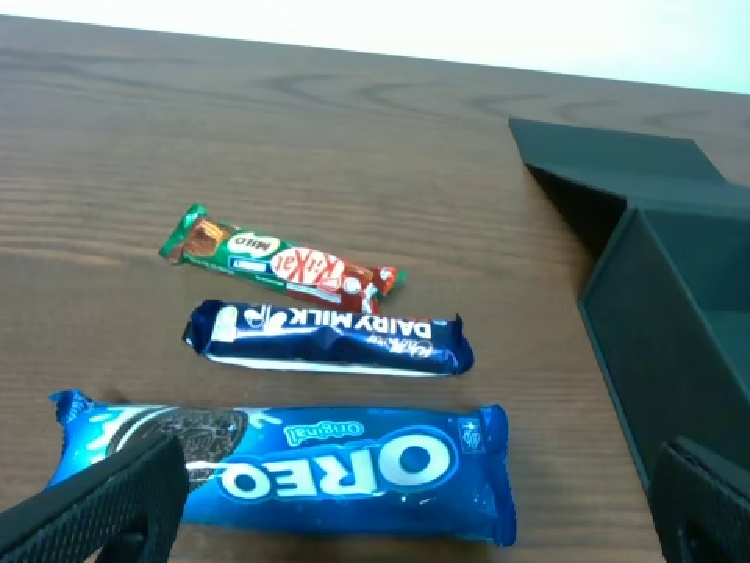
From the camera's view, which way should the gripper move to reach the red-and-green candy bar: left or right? left
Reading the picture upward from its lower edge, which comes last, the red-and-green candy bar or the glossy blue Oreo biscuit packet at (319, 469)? the red-and-green candy bar
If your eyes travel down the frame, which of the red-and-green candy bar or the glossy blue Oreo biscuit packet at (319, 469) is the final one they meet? the glossy blue Oreo biscuit packet
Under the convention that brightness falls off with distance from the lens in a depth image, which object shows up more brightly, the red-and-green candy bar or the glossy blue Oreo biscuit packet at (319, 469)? the glossy blue Oreo biscuit packet
